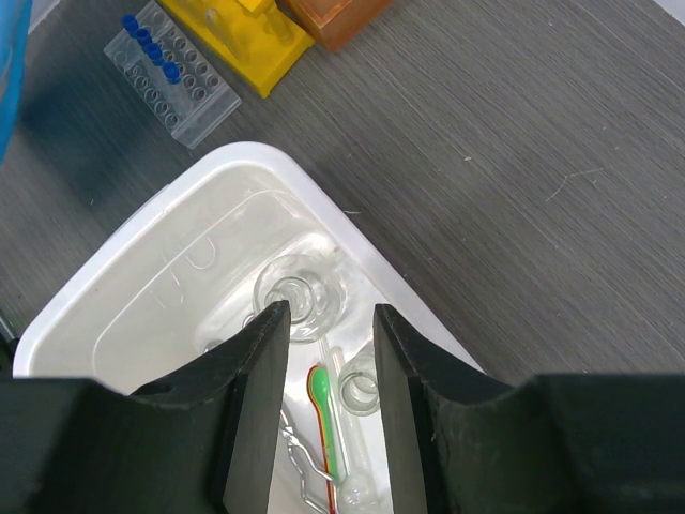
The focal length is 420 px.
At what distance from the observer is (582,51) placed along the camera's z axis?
0.38 meters

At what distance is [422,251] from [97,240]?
0.35 m

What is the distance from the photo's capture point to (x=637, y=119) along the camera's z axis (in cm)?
36.8

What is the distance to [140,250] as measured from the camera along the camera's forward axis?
0.882 feet

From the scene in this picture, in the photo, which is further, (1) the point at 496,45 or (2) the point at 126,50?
(2) the point at 126,50

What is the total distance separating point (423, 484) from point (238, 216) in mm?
262

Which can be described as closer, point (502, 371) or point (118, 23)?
point (502, 371)

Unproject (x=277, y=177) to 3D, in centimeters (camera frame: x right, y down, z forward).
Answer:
(-3.3, -4.8, 23.8)

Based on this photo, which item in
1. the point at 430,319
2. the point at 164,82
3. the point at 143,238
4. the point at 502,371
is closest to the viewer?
the point at 430,319

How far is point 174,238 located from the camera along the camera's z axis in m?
0.28

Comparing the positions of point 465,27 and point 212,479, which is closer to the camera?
point 212,479

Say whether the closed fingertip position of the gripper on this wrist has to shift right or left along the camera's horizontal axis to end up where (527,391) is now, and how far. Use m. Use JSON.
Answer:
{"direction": "right", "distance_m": 0.019}

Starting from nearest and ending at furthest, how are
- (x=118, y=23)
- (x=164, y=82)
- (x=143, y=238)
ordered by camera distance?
(x=143, y=238) → (x=164, y=82) → (x=118, y=23)

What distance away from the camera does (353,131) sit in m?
0.42

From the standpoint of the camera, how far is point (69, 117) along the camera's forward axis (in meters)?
0.48

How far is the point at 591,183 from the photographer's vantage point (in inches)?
14.65

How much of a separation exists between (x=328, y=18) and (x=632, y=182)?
30.7 cm

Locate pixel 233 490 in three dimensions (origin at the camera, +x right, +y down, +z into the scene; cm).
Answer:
(-1.8, 4.1, 7.5)

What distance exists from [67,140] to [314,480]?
0.46 m

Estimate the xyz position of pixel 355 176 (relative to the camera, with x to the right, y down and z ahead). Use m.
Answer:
(0.019, -0.084, 0.413)

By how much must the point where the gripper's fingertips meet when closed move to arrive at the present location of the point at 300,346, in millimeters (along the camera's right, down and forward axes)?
(-34, 65, 263)

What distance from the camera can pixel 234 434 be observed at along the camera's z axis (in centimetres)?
7.0

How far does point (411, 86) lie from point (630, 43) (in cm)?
19.6

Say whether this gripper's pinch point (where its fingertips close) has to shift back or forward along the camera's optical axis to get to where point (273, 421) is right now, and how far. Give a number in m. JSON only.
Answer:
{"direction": "back", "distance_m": 0.036}

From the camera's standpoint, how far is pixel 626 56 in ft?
1.22

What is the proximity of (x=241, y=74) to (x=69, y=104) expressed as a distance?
215mm

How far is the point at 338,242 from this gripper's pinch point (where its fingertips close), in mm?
85
